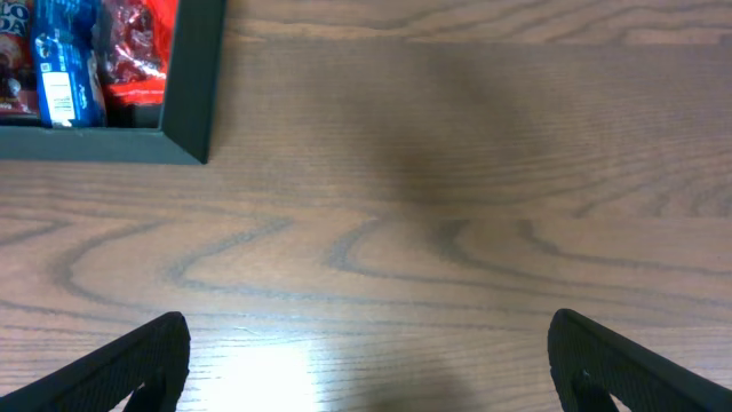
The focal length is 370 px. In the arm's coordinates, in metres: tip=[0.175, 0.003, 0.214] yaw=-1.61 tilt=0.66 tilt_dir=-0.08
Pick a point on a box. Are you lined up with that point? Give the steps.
Box: at (168, 137)
Going straight down, the gripper lands at: (355, 306)
Error right in the image ≈ -0.134 m
Error up in the image ≈ 0.117 m
Image right, in the arm's axes = (cos(yaw), sin(yaw)) = (cos(-1.61), sin(-1.61)) = (-0.039, -0.999)
Image up, in the arm's axes = (-sin(yaw), cos(yaw)) = (0.999, -0.039)
Move = error right * image right + error up * image up = -0.134 * (-0.039, -0.999) + 0.117 * (0.999, -0.039) = (0.122, 0.129) m
Goal = tip + move = (0.175, 0.003) + (0.122, 0.129) = (0.297, 0.132) m
Distance to move = sqrt(0.122^2 + 0.129^2) = 0.178 m
Lined up (within 0.02 m)? 0.178 >= 0.02, so no
